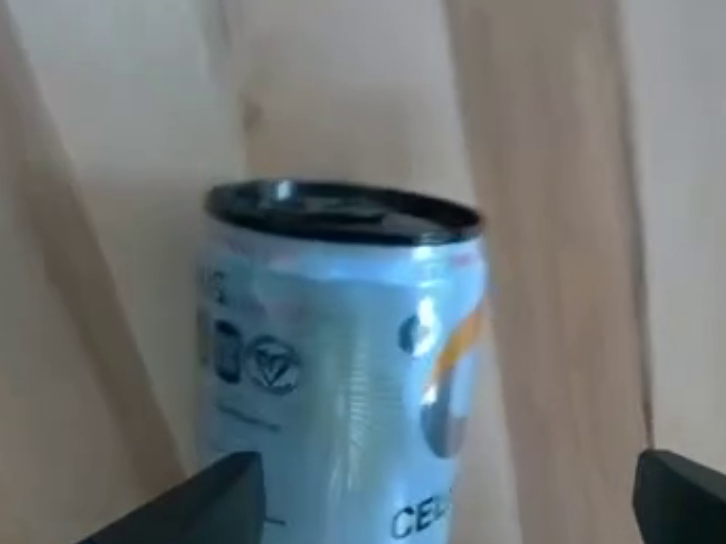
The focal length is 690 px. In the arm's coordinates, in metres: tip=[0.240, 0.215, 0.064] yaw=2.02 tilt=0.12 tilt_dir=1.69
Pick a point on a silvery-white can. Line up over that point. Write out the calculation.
Silvery-white can: at (338, 422)
Where the gripper would land: (439, 420)
Error right in the picture ≈ -0.019 m
Error up in the picture ≈ 0.002 m
Picture right, in the arm's axes = (cos(yaw), sin(yaw)) = (cos(2.02), sin(2.02)) = (-0.434, 0.901)
Picture up, in the arm's axes = (-sin(yaw), cos(yaw)) = (-0.901, -0.434)
Move = error right × picture right + error up × picture up = -0.019 × (-0.434, 0.901) + 0.002 × (-0.901, -0.434) = (0.006, -0.018) m
Target = tip + move = (0.240, 0.215) + (0.006, -0.018) = (0.246, 0.197) m
Distance to move = √(0.006² + (-0.018)²) = 0.019 m
Lined up before moving (within 0.02 m)? 0.019 < 0.02, so yes
